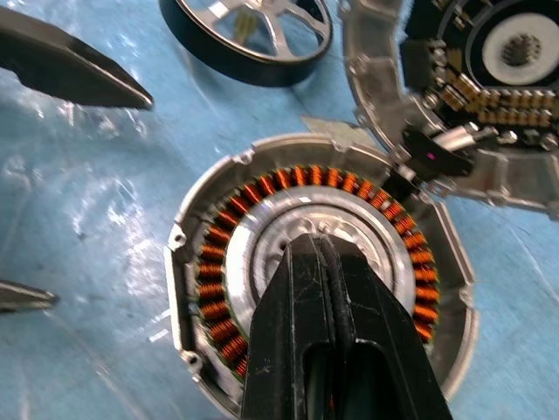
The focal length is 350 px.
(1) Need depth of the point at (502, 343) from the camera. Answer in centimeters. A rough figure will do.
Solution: Estimated at 14 cm.
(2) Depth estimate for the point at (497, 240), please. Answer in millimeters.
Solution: Estimated at 155 mm.
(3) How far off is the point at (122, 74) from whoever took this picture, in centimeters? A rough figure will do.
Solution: About 12 cm.
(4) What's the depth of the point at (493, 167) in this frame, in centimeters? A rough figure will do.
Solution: The depth is 10 cm.
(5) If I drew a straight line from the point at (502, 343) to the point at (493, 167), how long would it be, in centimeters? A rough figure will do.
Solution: Just about 8 cm.
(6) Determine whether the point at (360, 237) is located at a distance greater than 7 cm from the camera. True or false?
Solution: true
